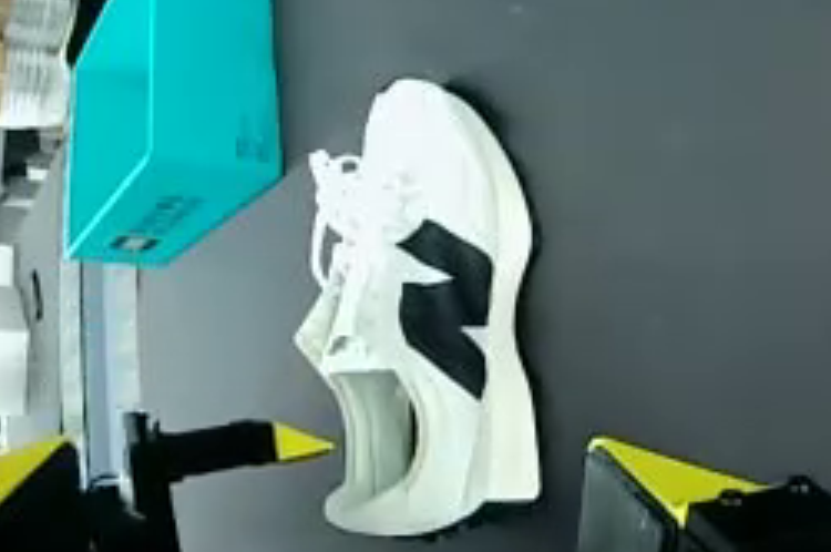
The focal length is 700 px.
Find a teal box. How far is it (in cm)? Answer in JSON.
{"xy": [174, 144], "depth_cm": 62.9}
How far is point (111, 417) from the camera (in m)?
1.216
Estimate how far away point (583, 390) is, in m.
0.367
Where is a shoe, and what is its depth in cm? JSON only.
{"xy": [417, 360], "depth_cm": 37.3}
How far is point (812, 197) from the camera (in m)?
0.266
